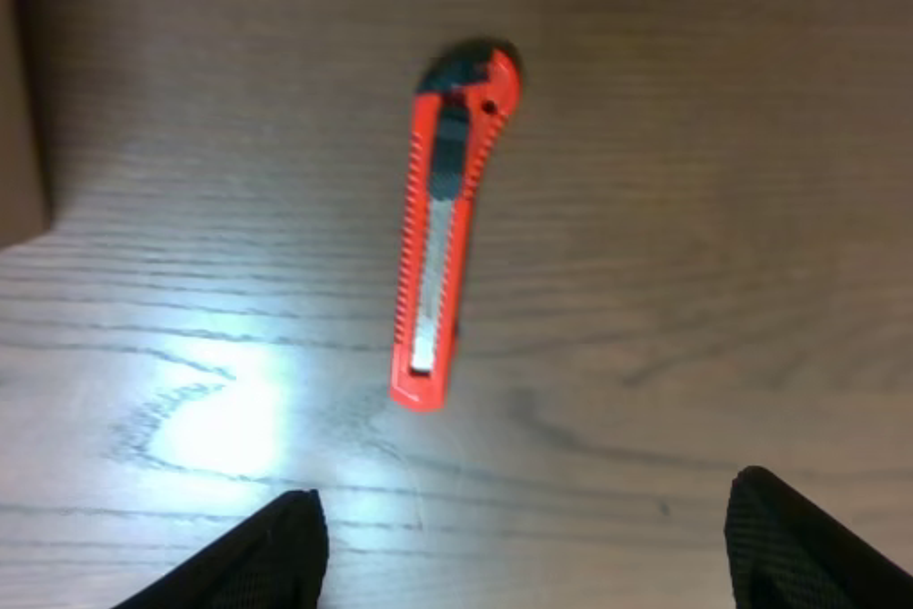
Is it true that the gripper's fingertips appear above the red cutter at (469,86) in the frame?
No.
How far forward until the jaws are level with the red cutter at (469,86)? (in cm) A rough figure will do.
It's 15 centimetres.
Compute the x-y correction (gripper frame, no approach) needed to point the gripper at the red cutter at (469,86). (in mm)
Go 13 millimetres to the left and 61 millimetres up.
